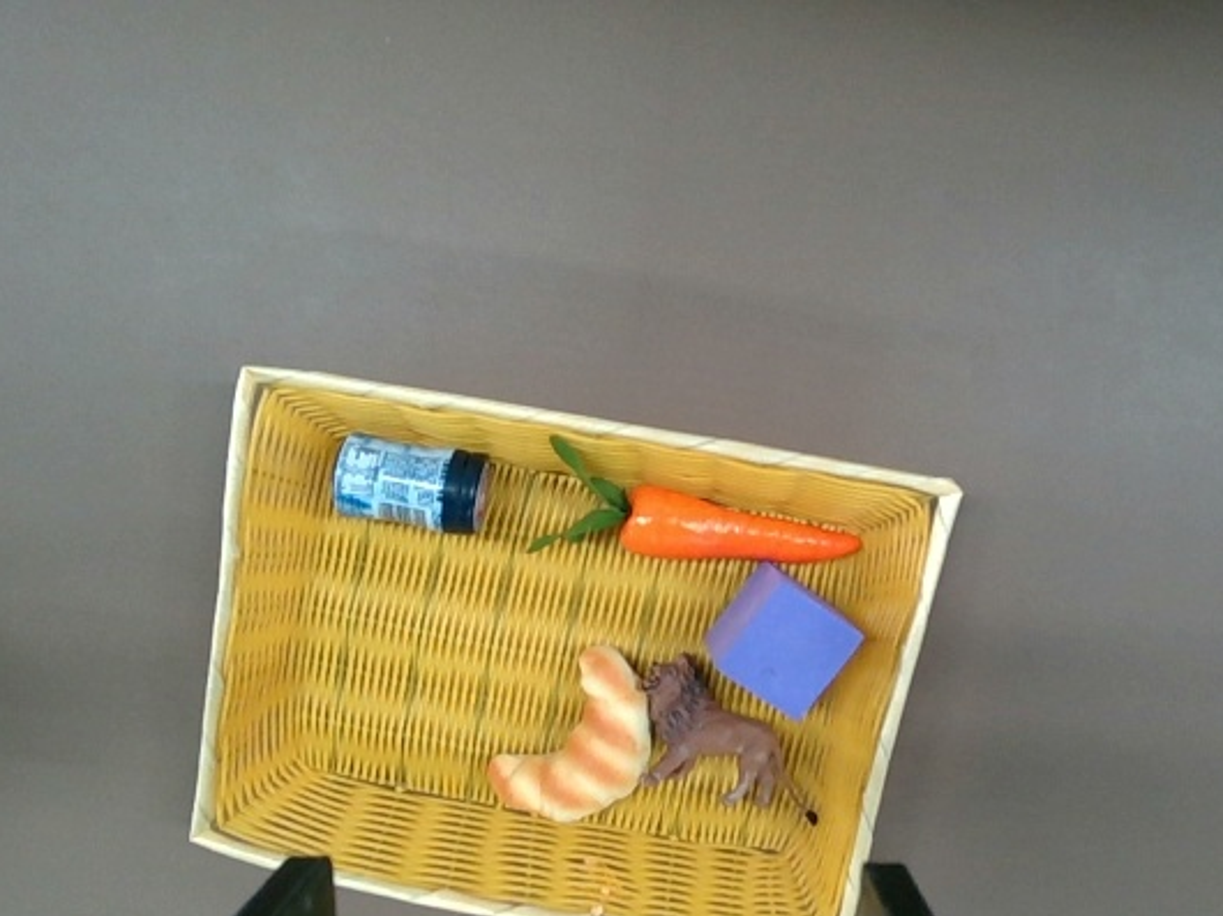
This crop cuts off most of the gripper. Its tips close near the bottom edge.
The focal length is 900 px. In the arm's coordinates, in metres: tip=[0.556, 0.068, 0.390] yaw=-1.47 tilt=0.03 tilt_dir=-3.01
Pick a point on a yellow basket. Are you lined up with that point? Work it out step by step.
Yellow basket: at (391, 656)
Spot straight below the gripper: (641, 563)
Gap right in the picture ≈ -0.157 m
Gap up in the picture ≈ -0.058 m
Picture right, in the arm's axes = (cos(yaw), sin(yaw)) = (cos(-1.47), sin(-1.47)) = (0.101, -0.995)
Picture up, in the arm's axes = (-sin(yaw), cos(yaw)) = (0.995, 0.101)
Move = gap right × picture right + gap up × picture up = -0.157 × (0.101, -0.995) + (-0.058) × (0.995, 0.101) = (-0.074, 0.150) m
New position = tip + move = (0.556, 0.068) + (-0.074, 0.150) = (0.482, 0.218) m
Length of the move = √((-0.074)² + 0.150²) = 0.167 m
Lined up (within 0.02 m)? 0.167 ≥ 0.02, so no
